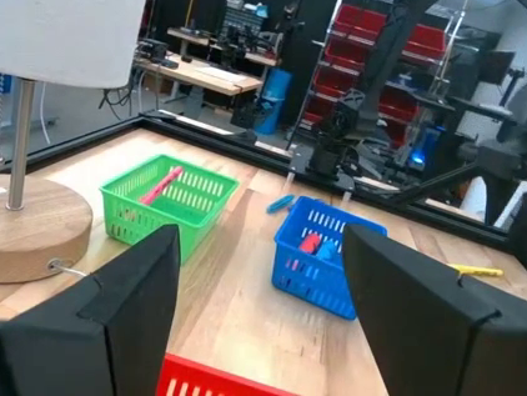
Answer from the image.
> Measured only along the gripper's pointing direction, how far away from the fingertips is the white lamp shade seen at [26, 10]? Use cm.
18.5 centimeters along the approach axis.
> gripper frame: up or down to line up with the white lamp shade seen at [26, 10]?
Shift up.
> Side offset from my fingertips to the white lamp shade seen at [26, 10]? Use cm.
About 14.2 centimeters to the left.
